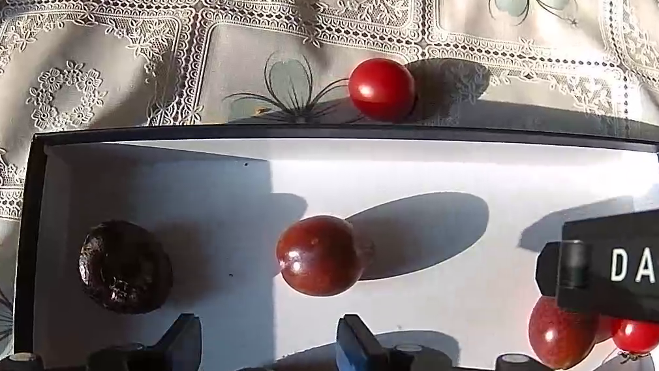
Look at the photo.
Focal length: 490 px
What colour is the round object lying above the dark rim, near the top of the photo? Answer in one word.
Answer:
Red
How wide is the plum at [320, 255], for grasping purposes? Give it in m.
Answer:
0.035 m
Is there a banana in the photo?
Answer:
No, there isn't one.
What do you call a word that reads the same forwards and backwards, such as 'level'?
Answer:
A word that reads the same in both directions is called a palindrome.
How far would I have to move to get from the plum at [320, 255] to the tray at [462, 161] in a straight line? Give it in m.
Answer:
0.094 m
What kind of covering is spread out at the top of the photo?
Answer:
It is a pale tablecloth with a lace-like pattern and printed flowers.
